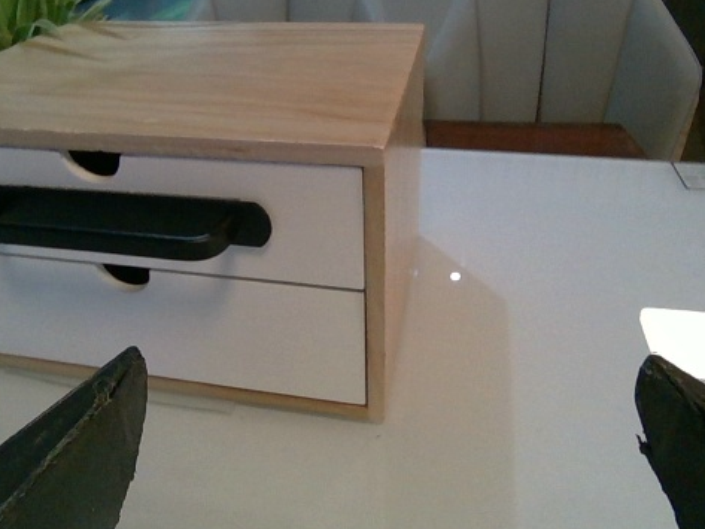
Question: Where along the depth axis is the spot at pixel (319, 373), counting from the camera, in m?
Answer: 0.402 metres

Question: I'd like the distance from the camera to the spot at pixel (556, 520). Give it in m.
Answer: 0.374 metres

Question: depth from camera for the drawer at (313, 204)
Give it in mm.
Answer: 323 millimetres

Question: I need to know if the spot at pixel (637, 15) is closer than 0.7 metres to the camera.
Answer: No

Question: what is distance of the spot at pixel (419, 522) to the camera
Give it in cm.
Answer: 37.4 centimetres

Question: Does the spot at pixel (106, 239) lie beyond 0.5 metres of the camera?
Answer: No

